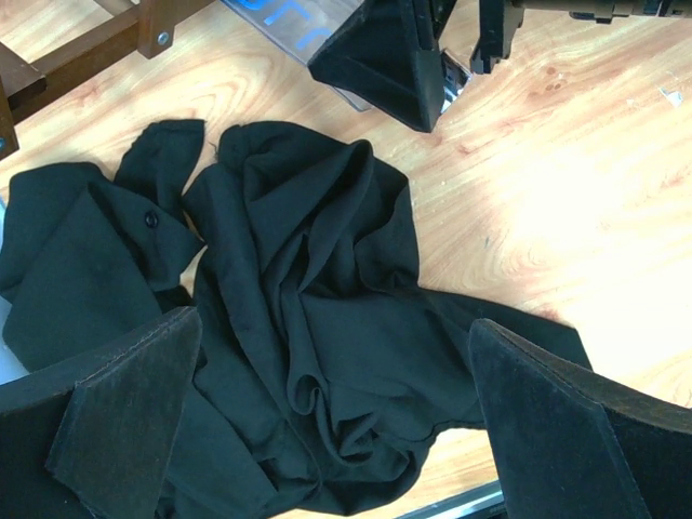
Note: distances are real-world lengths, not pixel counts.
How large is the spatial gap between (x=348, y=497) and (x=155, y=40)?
34.7 cm

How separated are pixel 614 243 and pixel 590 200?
0.122 ft

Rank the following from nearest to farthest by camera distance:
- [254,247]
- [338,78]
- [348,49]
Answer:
[348,49] < [338,78] < [254,247]

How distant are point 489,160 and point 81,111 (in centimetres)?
30.7

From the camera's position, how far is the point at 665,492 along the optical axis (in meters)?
0.060

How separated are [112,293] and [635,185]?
0.381 metres

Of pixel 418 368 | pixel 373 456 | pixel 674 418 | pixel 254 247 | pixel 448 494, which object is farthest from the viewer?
pixel 448 494

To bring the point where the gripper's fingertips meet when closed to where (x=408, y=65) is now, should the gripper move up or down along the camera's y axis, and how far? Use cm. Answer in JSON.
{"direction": "up", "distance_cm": 10.8}

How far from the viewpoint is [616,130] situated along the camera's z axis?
0.329 m

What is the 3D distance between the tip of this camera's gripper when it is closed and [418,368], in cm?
16.1

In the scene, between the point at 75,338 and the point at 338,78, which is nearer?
the point at 338,78

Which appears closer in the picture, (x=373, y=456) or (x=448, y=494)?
(x=373, y=456)

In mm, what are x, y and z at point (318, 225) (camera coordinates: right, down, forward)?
(-18, -21, 294)

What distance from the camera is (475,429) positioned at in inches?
14.82

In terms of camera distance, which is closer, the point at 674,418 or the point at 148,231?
the point at 674,418

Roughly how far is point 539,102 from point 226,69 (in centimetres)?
22.3

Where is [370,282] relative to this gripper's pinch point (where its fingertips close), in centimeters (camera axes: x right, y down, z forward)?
(2.1, -0.4, 17.7)

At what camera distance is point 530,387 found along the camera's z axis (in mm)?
102

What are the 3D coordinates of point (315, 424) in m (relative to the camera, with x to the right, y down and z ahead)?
(-0.023, 0.120, 0.337)

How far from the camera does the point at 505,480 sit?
0.115m

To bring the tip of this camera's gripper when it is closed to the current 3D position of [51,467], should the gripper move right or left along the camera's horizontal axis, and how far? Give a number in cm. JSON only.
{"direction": "left", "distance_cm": 4.3}

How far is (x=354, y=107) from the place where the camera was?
0.336m

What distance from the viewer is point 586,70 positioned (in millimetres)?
323

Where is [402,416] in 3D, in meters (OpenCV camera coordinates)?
(0.039, 0.110, 0.326)

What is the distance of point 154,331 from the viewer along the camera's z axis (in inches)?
4.62

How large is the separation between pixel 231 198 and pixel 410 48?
6.81 inches

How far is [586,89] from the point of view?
0.325m
